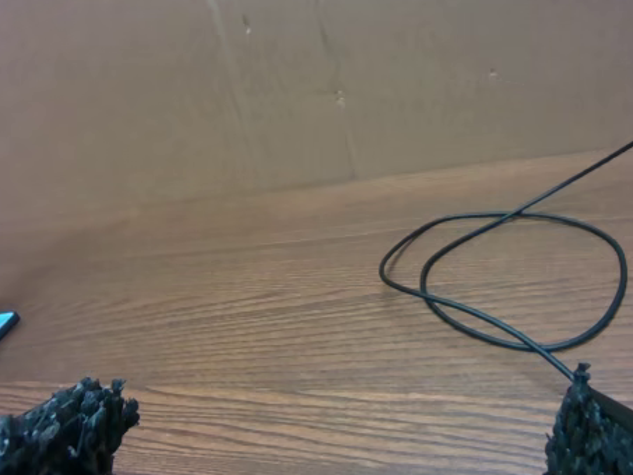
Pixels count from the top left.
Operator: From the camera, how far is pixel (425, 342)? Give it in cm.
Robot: approximately 34.4cm
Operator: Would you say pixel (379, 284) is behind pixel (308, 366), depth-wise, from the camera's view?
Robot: yes
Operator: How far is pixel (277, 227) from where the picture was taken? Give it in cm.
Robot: approximately 58.1cm
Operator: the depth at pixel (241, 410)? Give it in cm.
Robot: approximately 33.5cm
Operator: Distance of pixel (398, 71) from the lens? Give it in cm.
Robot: approximately 56.3cm
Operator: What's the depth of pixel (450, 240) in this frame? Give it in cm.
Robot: approximately 45.4cm
